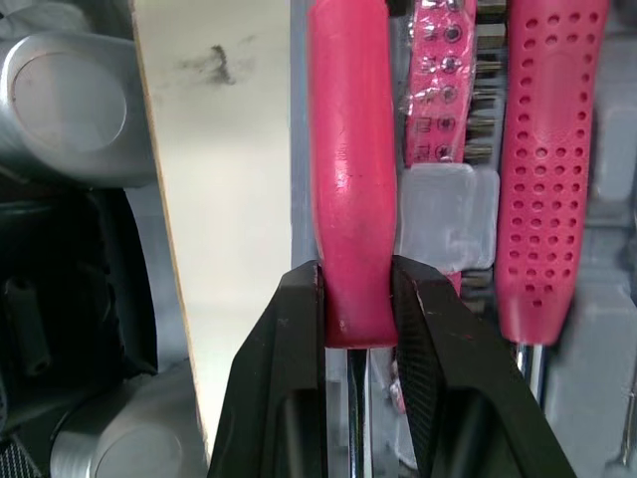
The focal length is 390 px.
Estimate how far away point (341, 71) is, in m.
0.090
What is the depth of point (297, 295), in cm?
7.6
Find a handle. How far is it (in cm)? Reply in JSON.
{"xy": [555, 37], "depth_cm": 9.5}
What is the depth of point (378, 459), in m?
0.125
